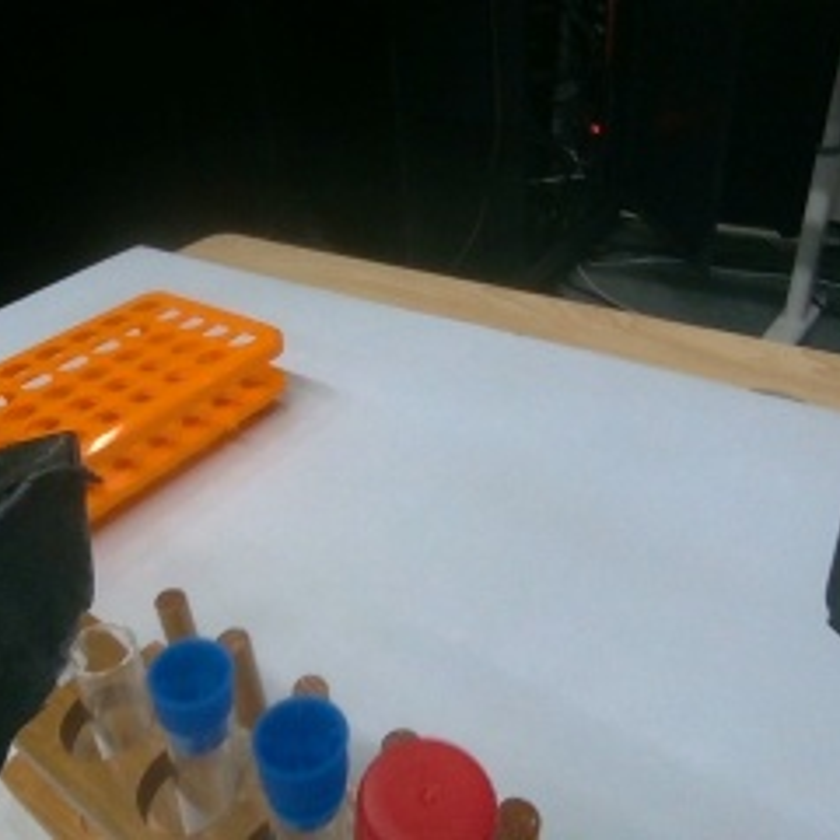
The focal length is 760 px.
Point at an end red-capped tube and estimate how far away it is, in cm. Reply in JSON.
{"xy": [425, 796], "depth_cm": 11.1}
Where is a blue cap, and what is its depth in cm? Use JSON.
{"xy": [302, 733], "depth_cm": 12.9}
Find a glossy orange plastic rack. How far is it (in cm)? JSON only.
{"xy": [155, 376], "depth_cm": 39.9}
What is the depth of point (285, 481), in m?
0.389
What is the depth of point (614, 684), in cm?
27.3
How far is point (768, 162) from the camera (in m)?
1.913
